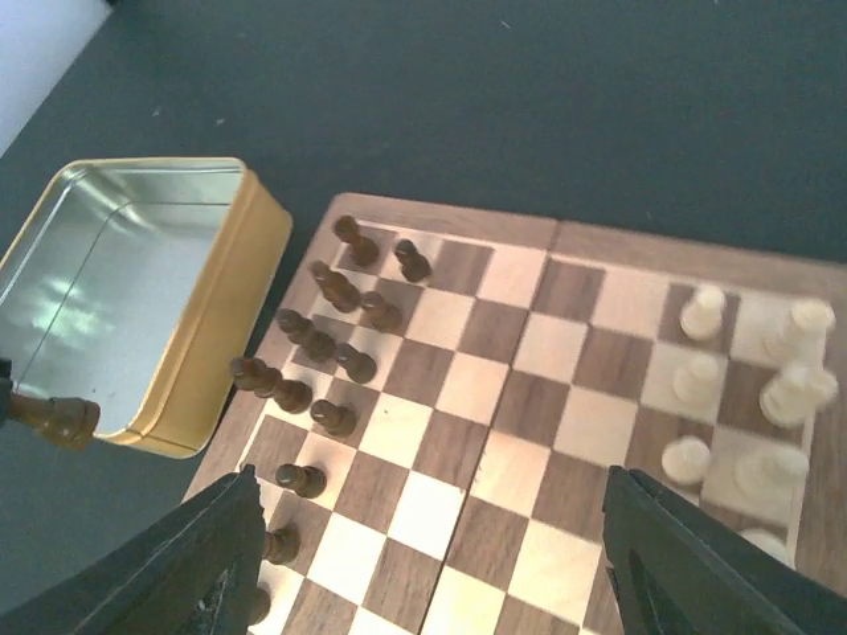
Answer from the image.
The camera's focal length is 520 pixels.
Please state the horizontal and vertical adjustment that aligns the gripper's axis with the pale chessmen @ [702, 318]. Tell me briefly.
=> Move 11.6 cm to the right and 2.4 cm down.
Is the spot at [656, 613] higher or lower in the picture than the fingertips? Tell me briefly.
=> In the picture, the spot at [656, 613] appears lower than the fingertips.
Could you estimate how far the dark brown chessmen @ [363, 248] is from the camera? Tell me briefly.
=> The dark brown chessmen @ [363, 248] sits about 28.9 cm away.
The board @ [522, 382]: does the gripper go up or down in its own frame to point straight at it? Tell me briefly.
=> Shift down.
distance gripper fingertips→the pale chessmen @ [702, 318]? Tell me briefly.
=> The fingertips are 17.4 cm from the pale chessmen @ [702, 318].
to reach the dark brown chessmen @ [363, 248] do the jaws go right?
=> nope
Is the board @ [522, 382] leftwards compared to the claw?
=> nope
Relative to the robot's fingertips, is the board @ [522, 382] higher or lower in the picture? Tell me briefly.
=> The board @ [522, 382] is higher in the picture.
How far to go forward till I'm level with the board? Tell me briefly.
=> Roughly 13.3 cm.
